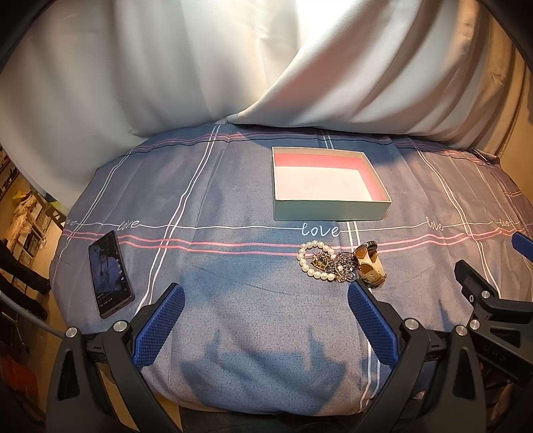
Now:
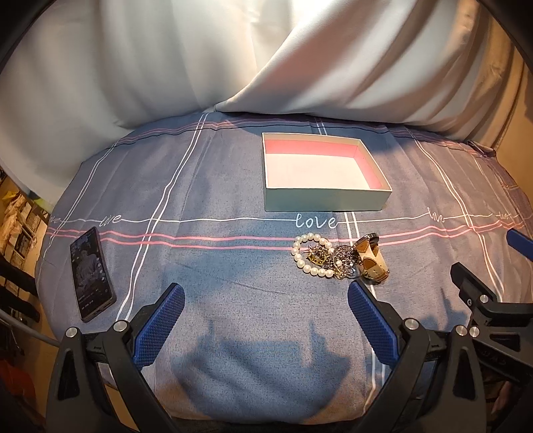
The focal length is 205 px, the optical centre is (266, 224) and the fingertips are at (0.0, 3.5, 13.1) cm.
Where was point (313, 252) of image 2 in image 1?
[317, 258]
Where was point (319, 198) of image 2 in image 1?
[324, 209]
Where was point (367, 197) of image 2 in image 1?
[369, 207]
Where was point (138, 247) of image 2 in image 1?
[156, 251]
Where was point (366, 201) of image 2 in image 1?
[367, 211]
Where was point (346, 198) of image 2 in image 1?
[349, 209]
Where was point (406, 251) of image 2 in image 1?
[403, 258]
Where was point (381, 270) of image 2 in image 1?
[377, 275]
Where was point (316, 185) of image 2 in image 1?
[321, 196]
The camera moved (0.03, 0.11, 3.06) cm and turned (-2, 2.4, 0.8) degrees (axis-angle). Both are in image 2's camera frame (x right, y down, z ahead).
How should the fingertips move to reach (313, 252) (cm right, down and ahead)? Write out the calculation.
In image 1: (317, 258)
Lens distortion: small
Without the rotation = (317, 258) rotated by (2, -2.4, -0.8) degrees = (308, 250)
Disparity in x = 308 - 313 = -5 px, too small to triangulate
Depth by eye ≈ 26.1 cm
Right of the camera ≈ 6.2 cm
Down from the camera ≈ 3.7 cm
From the fingertips = (right, down, depth) - fingertips = (6.2, 3.7, 26.1) - (0.0, 3.5, 13.1) = (6.2, 0.2, 13.0) cm
Between the fingers? no
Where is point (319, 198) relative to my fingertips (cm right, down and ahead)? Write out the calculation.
In image 1: (324, 209)
Lens distortion: small
Without the rotation = (324, 209) rotated by (2, -2.4, -0.8) degrees = (315, 201)
Disparity in x = 315 - 319 = -4 px, too small to triangulate
Depth by eye ≈ 28.3 cm
Right of the camera ≈ 7.7 cm
Down from the camera ≈ -3.7 cm
From the fingertips = (right, down, depth) - fingertips = (7.7, -3.7, 28.3) - (0.0, 3.5, 13.1) = (7.7, -7.2, 15.2) cm
Between the fingers? no
